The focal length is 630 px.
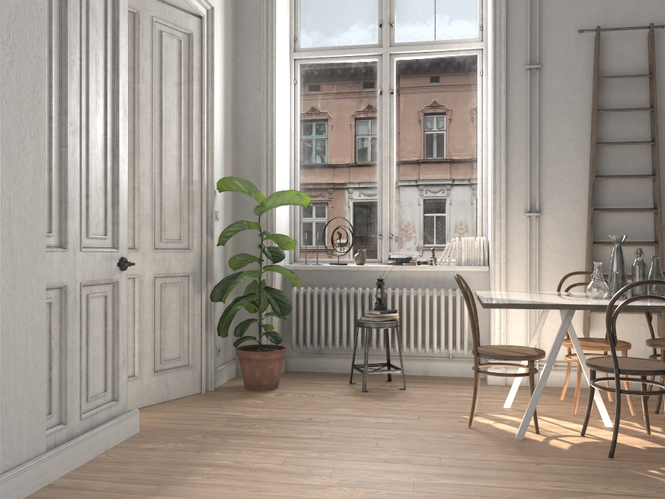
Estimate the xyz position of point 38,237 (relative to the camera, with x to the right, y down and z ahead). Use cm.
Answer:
(-132, -6, 284)

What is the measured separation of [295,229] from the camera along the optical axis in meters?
5.84

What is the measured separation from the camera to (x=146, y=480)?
2901 mm

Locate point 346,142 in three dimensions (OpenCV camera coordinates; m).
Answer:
(0.13, -0.98, 5.78)

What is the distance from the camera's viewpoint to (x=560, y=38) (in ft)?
16.2

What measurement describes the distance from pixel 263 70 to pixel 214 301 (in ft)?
6.75

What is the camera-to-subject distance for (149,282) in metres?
4.32

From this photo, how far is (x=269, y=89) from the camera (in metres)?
5.38

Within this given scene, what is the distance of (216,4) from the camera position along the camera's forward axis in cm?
501

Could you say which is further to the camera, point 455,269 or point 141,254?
point 455,269

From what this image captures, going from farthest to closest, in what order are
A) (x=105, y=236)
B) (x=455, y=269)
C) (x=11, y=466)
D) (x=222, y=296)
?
(x=455, y=269) > (x=222, y=296) > (x=105, y=236) > (x=11, y=466)

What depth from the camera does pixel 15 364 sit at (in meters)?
2.69

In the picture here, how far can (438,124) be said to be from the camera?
5.62m

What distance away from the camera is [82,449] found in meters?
3.13

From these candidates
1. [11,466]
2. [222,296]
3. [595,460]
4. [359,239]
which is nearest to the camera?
[11,466]

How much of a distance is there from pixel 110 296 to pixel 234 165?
2170 millimetres

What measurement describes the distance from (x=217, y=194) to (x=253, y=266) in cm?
73

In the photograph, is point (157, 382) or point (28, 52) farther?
point (157, 382)

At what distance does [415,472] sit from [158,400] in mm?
2114

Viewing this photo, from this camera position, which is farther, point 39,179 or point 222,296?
point 222,296

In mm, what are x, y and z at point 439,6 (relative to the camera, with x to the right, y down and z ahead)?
(954, -2170, 5626)

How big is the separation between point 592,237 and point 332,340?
2266 mm

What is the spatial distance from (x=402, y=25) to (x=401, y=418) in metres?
3.53
